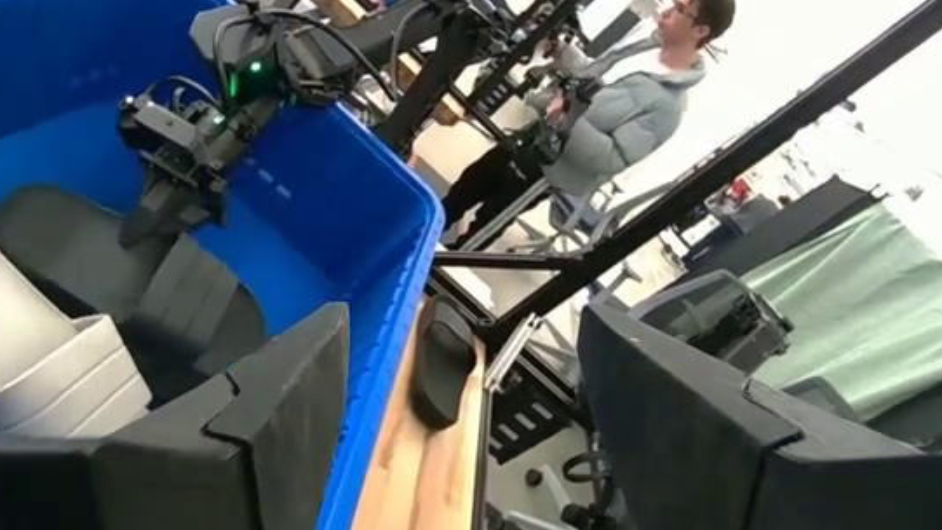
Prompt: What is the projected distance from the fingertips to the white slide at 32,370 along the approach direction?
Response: 7.7 inches

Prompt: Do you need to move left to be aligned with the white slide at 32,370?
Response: yes

